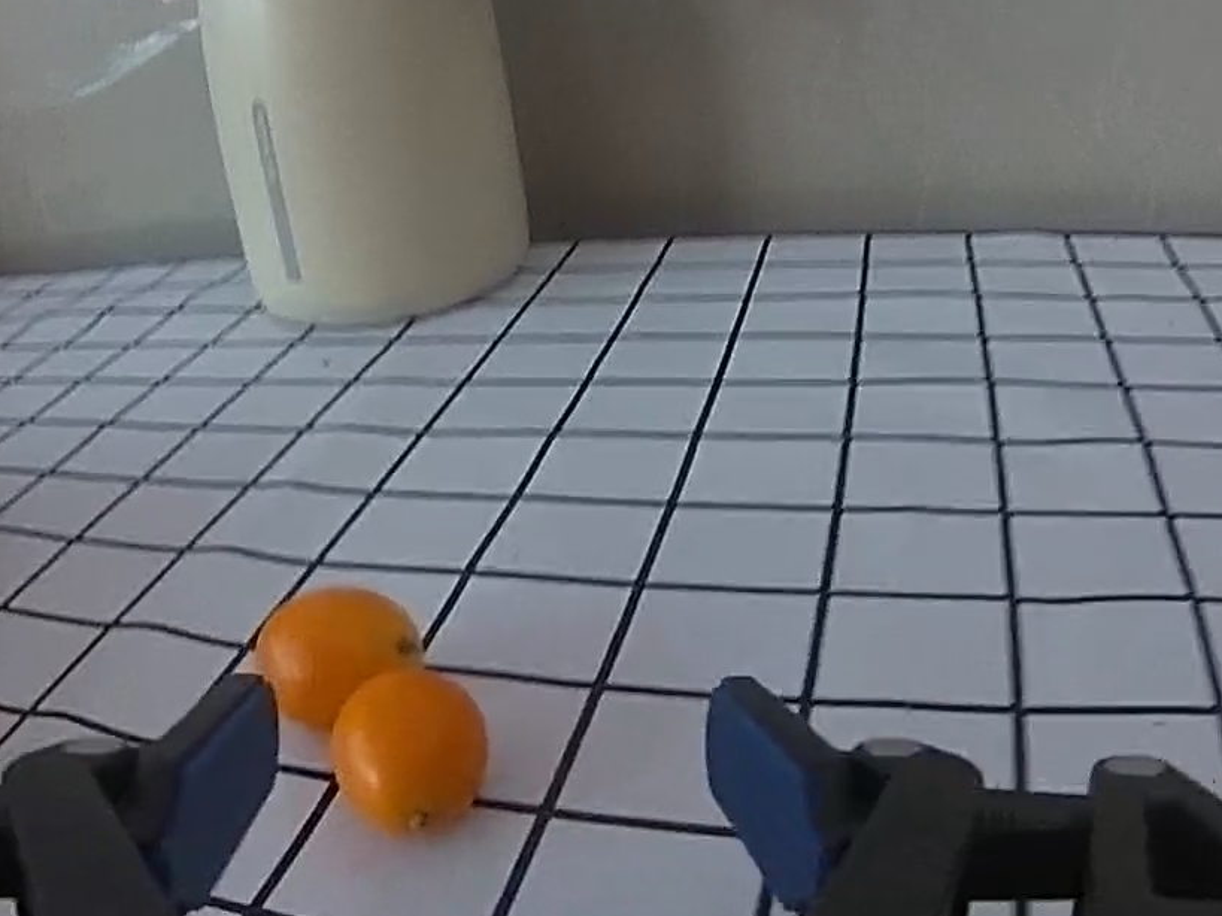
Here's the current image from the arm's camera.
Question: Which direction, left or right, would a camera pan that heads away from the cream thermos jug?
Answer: right

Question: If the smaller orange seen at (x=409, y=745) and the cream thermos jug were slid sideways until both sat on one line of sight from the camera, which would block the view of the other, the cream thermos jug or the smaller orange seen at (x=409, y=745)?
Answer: the smaller orange

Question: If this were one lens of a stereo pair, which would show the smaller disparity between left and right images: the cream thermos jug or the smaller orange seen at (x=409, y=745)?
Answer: the cream thermos jug

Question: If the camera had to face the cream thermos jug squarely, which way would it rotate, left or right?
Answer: left

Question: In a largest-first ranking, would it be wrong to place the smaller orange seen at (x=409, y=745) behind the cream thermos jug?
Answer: no

